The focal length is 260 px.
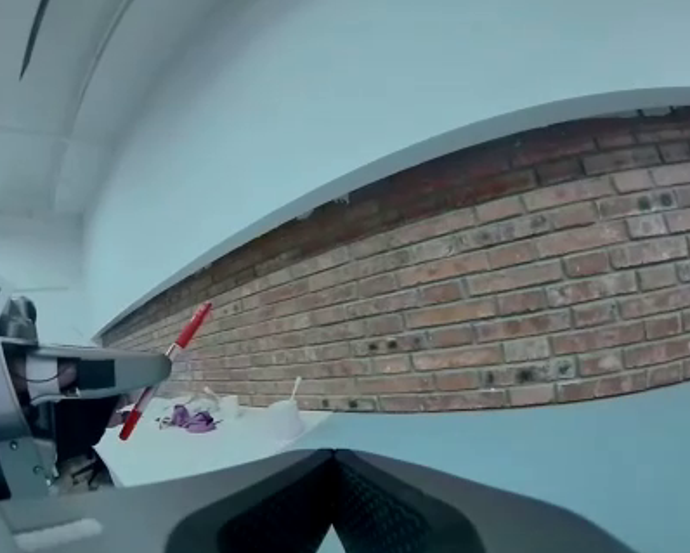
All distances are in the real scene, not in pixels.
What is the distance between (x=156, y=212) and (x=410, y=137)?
4.218 feet

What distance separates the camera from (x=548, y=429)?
395 millimetres

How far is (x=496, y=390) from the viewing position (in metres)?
0.554

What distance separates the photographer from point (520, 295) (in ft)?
1.812

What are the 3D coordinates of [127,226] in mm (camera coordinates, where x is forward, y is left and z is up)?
(1469, 1444, 394)

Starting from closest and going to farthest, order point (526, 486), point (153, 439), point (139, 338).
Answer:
point (526, 486)
point (153, 439)
point (139, 338)

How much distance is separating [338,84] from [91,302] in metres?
3.237

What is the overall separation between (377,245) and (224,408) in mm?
774

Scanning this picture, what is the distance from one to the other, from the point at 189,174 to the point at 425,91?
0.981 m

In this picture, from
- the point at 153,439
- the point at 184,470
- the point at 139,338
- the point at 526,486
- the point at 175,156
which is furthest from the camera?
the point at 139,338

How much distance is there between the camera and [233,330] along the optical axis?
1041 millimetres

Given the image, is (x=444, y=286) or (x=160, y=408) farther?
(x=160, y=408)

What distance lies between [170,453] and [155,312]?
121.2cm

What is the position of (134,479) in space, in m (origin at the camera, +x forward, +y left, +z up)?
(0.404, 0.516, -0.469)

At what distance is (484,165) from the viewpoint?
611mm

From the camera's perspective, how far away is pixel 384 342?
0.712 metres

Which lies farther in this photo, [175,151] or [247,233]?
[175,151]

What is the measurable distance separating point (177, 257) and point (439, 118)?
1114 mm

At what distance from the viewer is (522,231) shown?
562 mm

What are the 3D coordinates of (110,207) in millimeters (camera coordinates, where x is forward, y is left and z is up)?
(1746, 1927, 660)

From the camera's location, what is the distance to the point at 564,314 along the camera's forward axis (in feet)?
1.639

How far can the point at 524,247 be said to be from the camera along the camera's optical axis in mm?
558

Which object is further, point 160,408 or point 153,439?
point 160,408
